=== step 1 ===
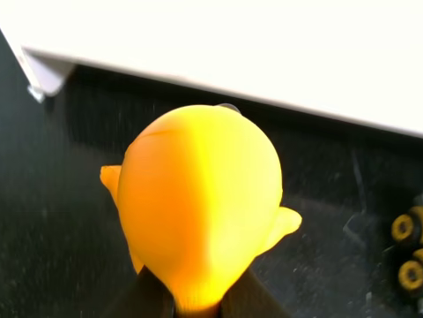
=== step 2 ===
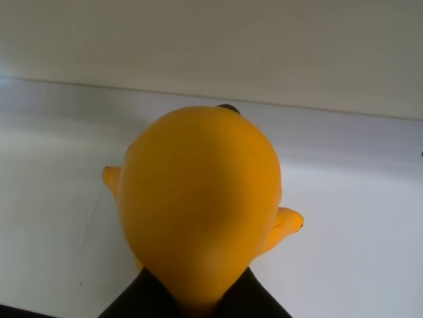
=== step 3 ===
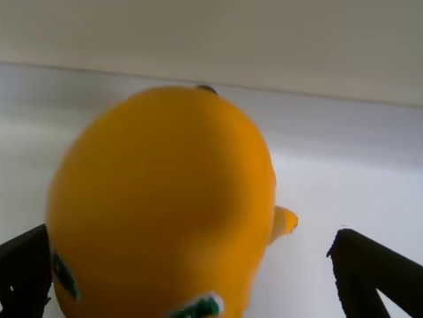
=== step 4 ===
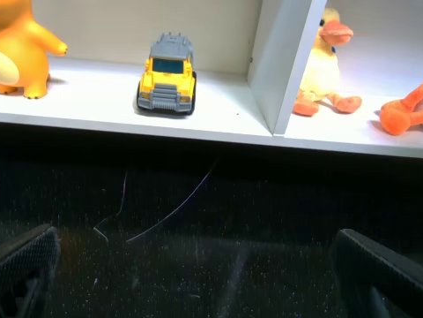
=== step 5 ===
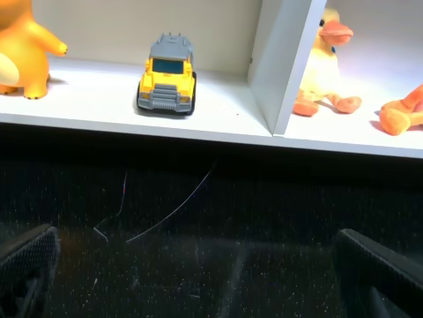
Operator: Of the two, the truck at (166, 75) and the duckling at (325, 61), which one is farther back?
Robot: the duckling
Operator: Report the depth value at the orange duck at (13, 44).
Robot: 26.4 cm
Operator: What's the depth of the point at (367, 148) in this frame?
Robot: 31.6 cm
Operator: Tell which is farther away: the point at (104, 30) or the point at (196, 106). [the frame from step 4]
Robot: the point at (104, 30)
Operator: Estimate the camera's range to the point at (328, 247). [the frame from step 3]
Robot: 18.2 cm
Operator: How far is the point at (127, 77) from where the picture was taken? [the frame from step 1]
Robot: 38.9 cm
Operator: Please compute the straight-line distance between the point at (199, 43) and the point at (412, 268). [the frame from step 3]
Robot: 18.2 cm
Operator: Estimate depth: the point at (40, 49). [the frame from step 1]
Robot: 27.0 cm
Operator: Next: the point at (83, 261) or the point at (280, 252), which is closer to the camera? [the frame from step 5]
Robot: the point at (83, 261)
